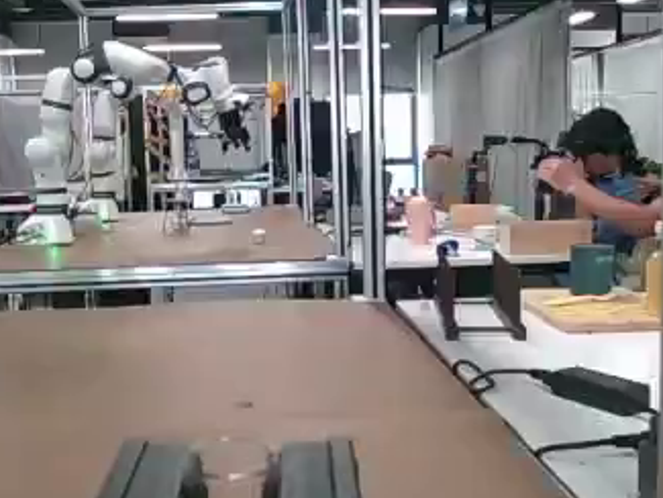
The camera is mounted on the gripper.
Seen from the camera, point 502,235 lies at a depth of 263.0 cm.
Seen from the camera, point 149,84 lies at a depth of 308.4 cm.
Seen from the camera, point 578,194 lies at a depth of 264.5 cm.
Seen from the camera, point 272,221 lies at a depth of 378.7 cm.
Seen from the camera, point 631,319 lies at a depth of 138.6 cm.
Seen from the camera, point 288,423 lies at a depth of 88.8 cm.
